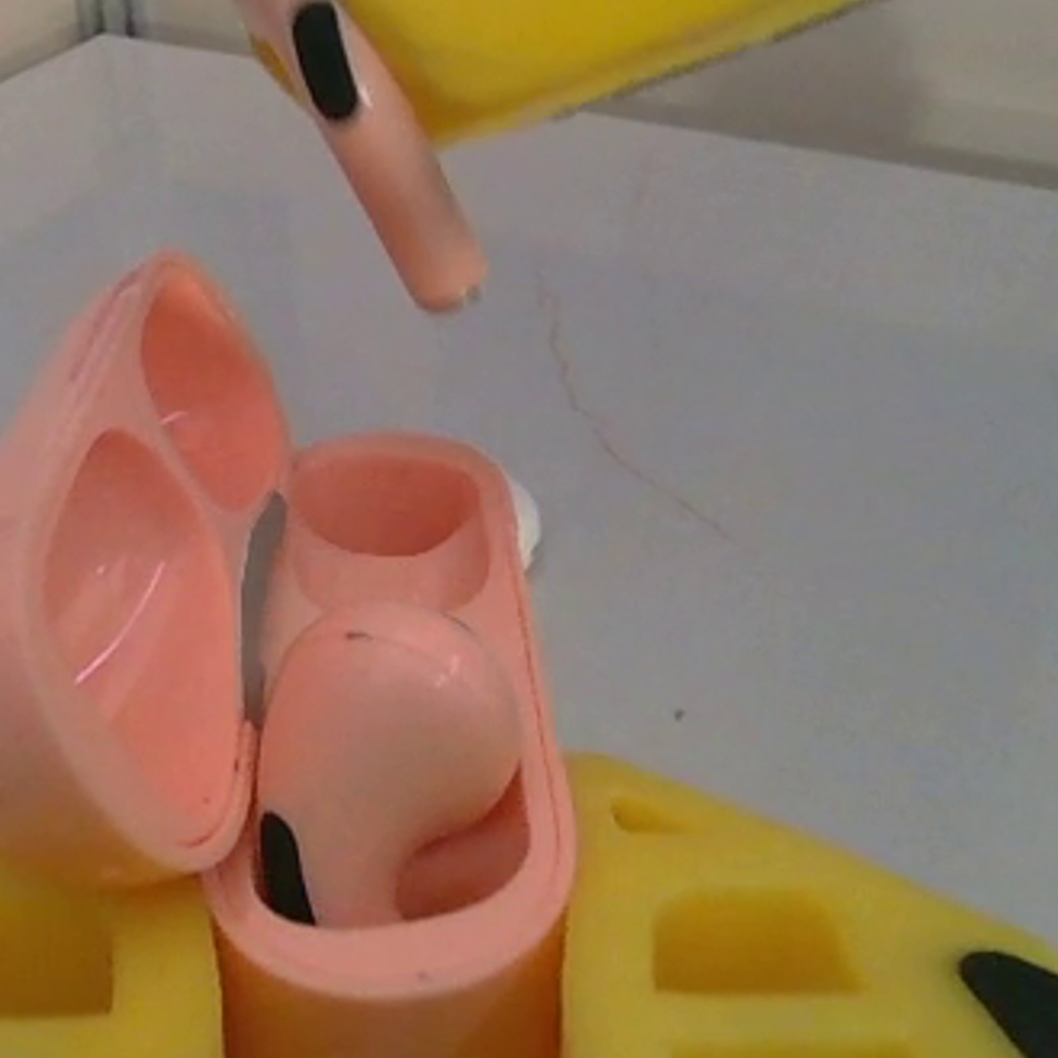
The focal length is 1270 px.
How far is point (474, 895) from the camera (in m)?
0.072
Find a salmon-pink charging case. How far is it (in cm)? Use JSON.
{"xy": [65, 664], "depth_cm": 6.0}
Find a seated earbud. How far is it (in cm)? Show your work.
Position in the image: (393, 715)
Endpoints: (258, 765), (516, 765)
Apparent span = 516 − 258 = 258 px
Physical span ≈ 1.4 cm
Distance = focal length × physical span / apparent span = 1270 × 1.4 / 258 = 6.9 cm
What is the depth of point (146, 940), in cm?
6.4
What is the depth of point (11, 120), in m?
0.690
